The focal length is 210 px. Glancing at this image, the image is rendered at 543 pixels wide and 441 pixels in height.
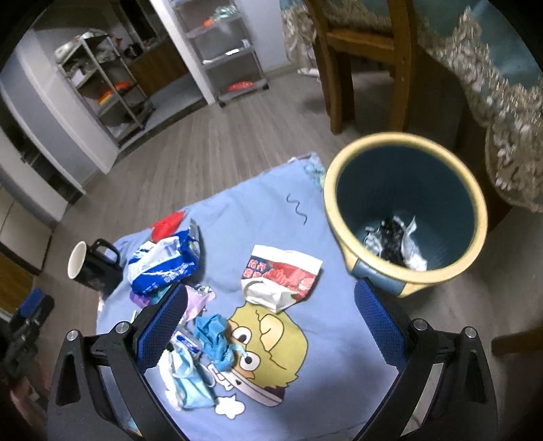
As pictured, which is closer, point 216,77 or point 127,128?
point 216,77

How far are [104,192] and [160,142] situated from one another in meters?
0.596

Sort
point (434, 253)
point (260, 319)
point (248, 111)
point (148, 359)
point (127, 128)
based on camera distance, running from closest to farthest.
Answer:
point (148, 359) < point (260, 319) < point (434, 253) < point (248, 111) < point (127, 128)

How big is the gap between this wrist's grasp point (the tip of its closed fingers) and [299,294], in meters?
0.111

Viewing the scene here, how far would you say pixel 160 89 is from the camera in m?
2.401

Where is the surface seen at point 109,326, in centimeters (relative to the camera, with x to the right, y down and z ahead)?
(-34.0, 21.4, 29.8)

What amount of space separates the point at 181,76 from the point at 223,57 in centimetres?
217.7

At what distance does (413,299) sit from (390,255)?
0.458 feet

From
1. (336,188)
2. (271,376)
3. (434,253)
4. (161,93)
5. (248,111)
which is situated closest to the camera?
(271,376)

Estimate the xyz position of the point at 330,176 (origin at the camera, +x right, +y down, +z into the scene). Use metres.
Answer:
(0.086, -0.070, 0.294)

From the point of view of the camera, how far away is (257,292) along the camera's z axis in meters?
0.237

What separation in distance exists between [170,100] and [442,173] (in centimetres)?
251.2

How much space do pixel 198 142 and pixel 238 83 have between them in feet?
1.794

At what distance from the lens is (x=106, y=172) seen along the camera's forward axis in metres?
1.418

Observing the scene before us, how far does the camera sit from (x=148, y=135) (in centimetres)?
144.3

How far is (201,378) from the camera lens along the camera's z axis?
0.223m

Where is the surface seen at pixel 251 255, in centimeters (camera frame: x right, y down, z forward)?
(-2.8, 4.3, 28.4)

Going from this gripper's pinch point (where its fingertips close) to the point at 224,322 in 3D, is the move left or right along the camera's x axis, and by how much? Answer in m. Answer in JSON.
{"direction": "left", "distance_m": 0.062}

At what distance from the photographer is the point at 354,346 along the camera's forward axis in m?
0.195

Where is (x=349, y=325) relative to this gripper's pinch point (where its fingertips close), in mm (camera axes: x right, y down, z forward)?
(88, 81, 80)

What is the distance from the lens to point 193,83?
197.3cm

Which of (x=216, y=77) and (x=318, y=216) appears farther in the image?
(x=216, y=77)

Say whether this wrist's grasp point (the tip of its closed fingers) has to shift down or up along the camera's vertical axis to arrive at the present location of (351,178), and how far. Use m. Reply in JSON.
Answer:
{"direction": "up", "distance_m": 0.115}

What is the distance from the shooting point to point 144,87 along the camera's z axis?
2231 mm

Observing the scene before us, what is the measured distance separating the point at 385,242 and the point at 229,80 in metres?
1.380

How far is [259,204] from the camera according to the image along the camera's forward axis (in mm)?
339
